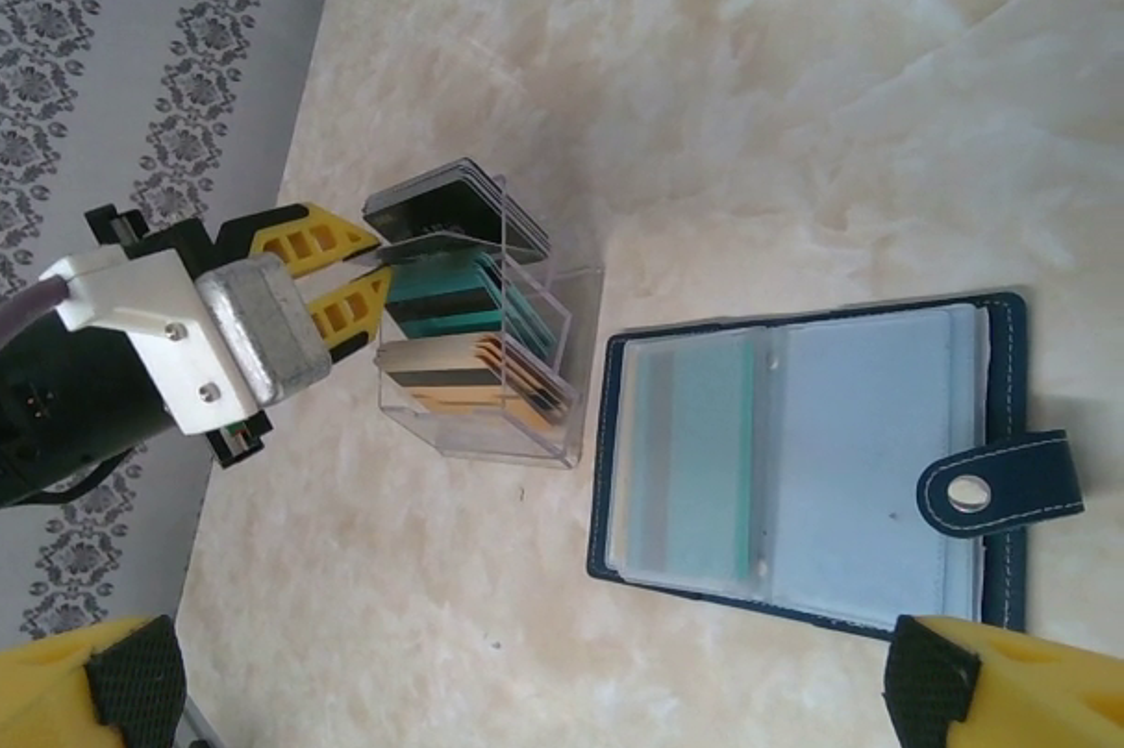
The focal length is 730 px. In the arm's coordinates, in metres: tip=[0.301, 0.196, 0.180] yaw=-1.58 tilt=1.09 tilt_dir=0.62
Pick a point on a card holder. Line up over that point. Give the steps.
Card holder: at (810, 463)
Going straight down, the gripper lands at: (985, 643)
Offset right in the picture ~ -0.039 m
Offset up in the picture ~ 0.057 m
Picture right, in the arm's axes = (cos(yaw), sin(yaw)) = (cos(-1.58), sin(-1.58)) = (-0.009, -1.000)
Picture up, in the arm's axes = (-sin(yaw), cos(yaw)) = (1.000, -0.009)
Move = offset right * picture right + offset up * picture up = -0.039 * (-0.009, -1.000) + 0.057 * (1.000, -0.009) = (0.057, 0.038) m
Goal = tip + move = (0.301, 0.196) + (0.057, 0.038) = (0.358, 0.234) m
Distance to move = sqrt(0.057**2 + 0.038**2) = 0.069 m
Lined up before the move (within 0.02 m)? 0.069 >= 0.02, so no
